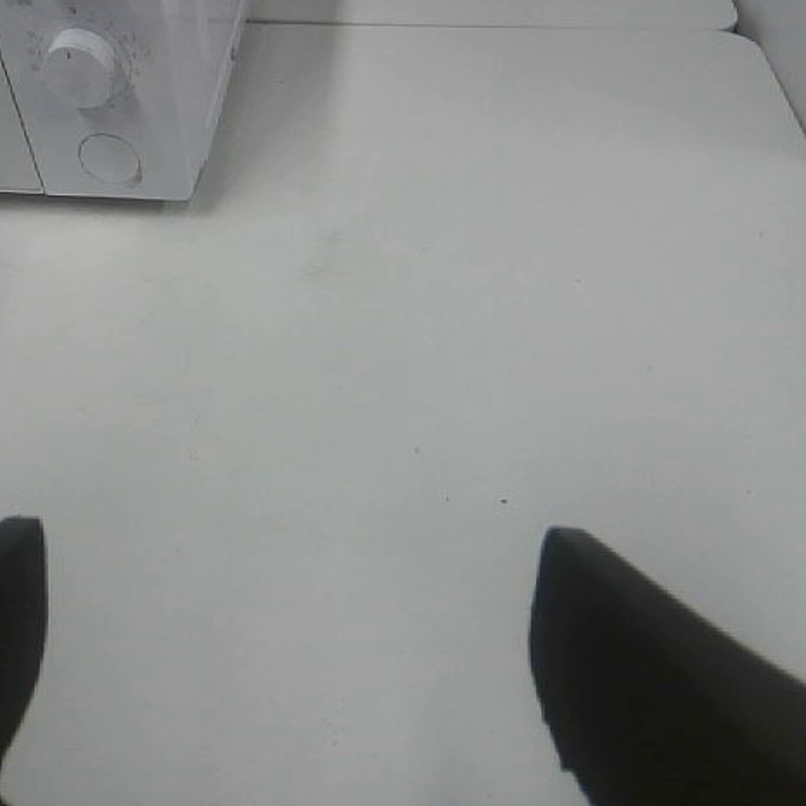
### Planning a pinch grasp: is the round button seen at (108, 156) narrower than the 2 inches finger gap?
1. Yes 2. No
1

### Work out how far the round button seen at (108, 156) is from the camera's viewpoint.
1. 84 inches 2. 20 inches 3. 41 inches
2

